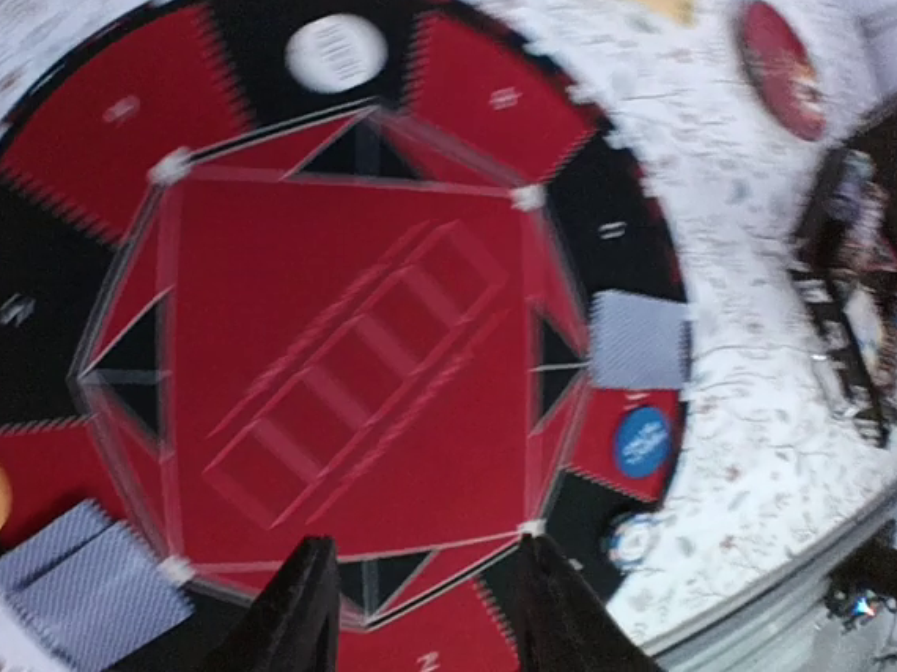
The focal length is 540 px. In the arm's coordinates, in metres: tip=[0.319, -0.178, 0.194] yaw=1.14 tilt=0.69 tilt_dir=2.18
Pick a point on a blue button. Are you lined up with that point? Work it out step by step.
Blue button: pixel (644, 435)
Where the gripper would land, going straight down: (288, 435)
Offset right in the image ~ 0.241 m
Offset up in the image ~ -0.018 m
Image right, in the arm's axes = (cos(yaw), sin(yaw)) = (cos(1.14), sin(1.14)) = (0.418, 0.909)
Image up, in the arm's axes = (-sin(yaw), cos(yaw)) = (-0.909, 0.418)
Move = offset right * image right + offset up * image up = 0.241 * (0.418, 0.909) + (-0.018) * (-0.909, 0.418) = (0.117, 0.212) m
New position = tip + move = (0.319, -0.178) + (0.117, 0.212) = (0.436, 0.034) m
Length of the move = sqrt(0.117**2 + 0.212**2) = 0.242 m
Lined up (within 0.02 m)? 0.242 >= 0.02, so no
